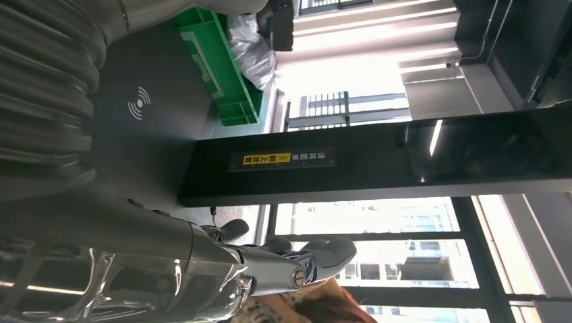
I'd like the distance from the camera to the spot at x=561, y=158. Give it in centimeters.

~42.8 centimeters

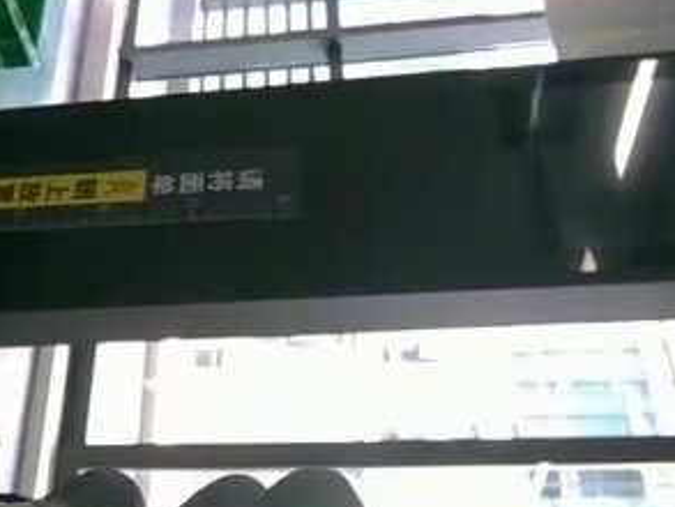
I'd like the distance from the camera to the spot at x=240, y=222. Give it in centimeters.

~52.3 centimeters

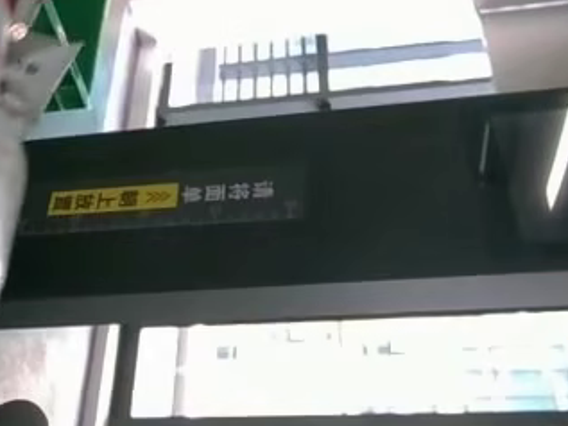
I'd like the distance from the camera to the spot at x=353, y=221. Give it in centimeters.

~49.7 centimeters

